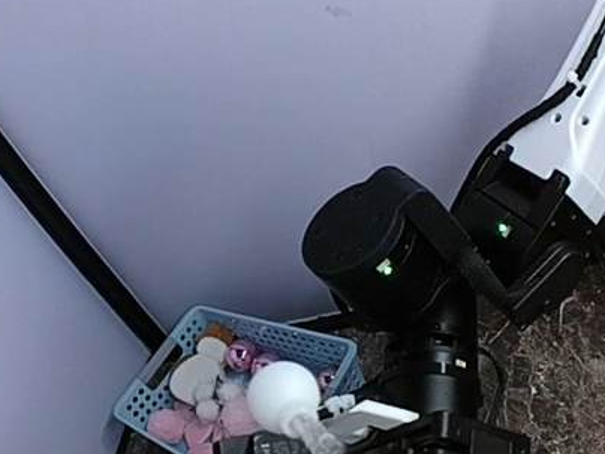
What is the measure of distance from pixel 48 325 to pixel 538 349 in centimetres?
66.1

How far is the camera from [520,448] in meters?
0.220

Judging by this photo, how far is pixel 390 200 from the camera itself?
0.246m

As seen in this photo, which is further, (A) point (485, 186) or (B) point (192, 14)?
(B) point (192, 14)

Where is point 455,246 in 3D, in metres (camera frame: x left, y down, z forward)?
(-0.079, 0.010, 0.256)

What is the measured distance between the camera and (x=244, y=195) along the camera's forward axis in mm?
687

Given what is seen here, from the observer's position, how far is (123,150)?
654 millimetres

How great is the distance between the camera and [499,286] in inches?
10.36

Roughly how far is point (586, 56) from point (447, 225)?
14.9cm

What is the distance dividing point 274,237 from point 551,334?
0.396 m

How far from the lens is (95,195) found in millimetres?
707

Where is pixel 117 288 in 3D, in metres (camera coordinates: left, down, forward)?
(0.306, 0.102, 0.810)

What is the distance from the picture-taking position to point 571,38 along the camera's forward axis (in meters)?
0.506

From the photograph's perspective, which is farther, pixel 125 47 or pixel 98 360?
pixel 98 360

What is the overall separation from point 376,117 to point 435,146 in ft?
0.268

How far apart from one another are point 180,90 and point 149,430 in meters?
0.456

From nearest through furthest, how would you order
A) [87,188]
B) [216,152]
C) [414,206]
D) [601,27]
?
[414,206] → [601,27] → [216,152] → [87,188]

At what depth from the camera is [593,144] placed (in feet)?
0.846

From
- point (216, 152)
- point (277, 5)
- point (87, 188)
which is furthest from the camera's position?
point (87, 188)

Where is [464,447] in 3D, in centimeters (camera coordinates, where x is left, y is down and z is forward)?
(-7.5, 9.7, 20.9)

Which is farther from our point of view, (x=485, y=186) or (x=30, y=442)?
(x=30, y=442)

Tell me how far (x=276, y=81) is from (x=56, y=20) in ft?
0.918

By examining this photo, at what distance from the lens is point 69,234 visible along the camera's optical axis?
73.7cm
